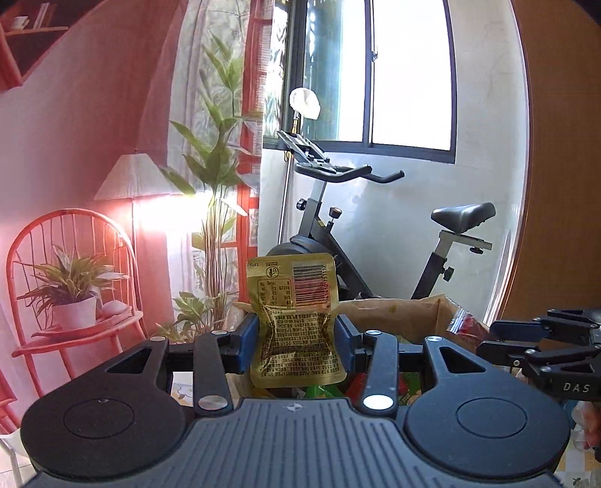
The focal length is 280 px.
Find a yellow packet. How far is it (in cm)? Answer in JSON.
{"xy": [293, 292], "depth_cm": 13.9}
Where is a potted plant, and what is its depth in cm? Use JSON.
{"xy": [71, 285], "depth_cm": 57.1}
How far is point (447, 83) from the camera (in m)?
1.047
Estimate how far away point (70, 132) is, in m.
0.473
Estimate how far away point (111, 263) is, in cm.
66.3
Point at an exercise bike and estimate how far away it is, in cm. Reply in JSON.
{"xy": [314, 238], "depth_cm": 126.2}
